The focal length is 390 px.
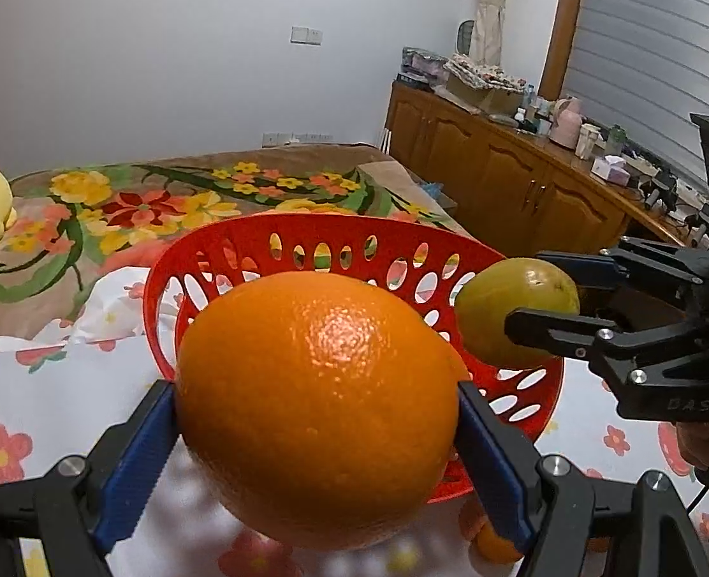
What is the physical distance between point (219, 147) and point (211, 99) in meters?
0.27

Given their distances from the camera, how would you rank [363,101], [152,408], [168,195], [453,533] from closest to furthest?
[152,408] < [453,533] < [168,195] < [363,101]

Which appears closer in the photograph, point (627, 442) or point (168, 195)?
point (627, 442)

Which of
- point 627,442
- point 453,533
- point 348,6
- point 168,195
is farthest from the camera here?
point 348,6

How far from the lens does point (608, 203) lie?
115.9cm

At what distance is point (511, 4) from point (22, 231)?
240.9cm

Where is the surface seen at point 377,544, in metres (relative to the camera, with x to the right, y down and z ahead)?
(0.017, 0.151, 0.196)

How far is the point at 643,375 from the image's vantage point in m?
0.11

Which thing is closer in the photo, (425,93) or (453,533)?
(453,533)

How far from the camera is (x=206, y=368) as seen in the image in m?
0.08

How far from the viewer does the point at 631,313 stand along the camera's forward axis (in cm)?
138.7

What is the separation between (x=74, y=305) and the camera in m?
0.61

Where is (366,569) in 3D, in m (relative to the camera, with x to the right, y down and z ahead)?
(0.011, 0.160, 0.182)

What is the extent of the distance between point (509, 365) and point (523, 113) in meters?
1.84

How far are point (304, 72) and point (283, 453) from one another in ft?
6.97

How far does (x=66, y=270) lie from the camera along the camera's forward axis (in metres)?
0.67

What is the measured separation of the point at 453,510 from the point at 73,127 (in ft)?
6.74

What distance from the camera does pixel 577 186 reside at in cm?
126.4

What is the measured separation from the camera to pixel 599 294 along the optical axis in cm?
137.9

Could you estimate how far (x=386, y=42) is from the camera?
190.5 cm

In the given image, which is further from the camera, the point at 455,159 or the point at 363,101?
the point at 363,101

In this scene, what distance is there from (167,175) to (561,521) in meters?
1.25

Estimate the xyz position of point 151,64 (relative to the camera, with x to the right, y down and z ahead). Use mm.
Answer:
(-926, -1049, 1433)
